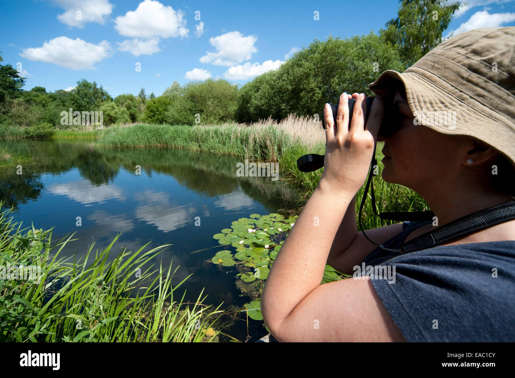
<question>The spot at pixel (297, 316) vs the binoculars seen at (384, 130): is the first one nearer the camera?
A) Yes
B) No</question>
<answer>A</answer>
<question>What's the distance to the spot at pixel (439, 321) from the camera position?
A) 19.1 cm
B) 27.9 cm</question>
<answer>B</answer>
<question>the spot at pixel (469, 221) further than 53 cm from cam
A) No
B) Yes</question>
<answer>A</answer>
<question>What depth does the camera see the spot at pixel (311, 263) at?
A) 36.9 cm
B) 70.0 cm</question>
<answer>A</answer>
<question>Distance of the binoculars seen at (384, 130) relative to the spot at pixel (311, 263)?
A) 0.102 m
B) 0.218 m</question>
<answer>B</answer>
